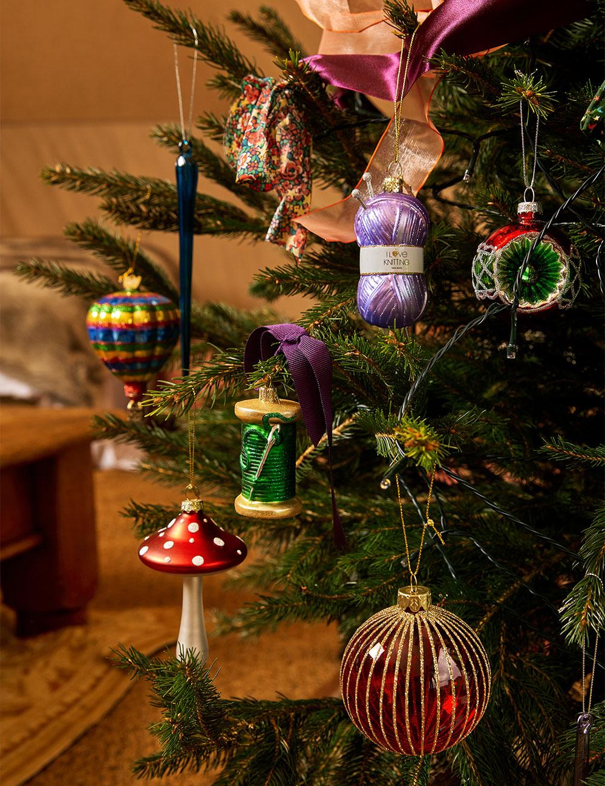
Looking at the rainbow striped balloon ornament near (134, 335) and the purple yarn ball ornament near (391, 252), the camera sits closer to the purple yarn ball ornament.
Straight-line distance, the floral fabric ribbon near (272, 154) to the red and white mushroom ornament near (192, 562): 26.4 cm.
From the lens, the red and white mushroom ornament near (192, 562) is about 69.0 cm away.
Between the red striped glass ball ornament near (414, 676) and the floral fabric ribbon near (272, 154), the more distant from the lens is the floral fabric ribbon.
